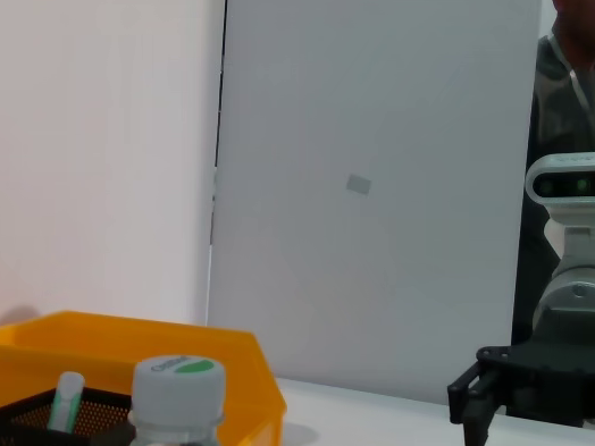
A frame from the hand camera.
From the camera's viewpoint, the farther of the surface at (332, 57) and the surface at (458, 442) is the surface at (332, 57).
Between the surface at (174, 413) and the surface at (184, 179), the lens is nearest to the surface at (174, 413).
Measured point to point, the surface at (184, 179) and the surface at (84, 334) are 303 mm apart.
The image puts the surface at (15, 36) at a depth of 599 mm.
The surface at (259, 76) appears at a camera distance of 941 mm.
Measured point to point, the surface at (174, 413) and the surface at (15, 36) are 471 mm apart.
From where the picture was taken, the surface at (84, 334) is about 628 mm away.
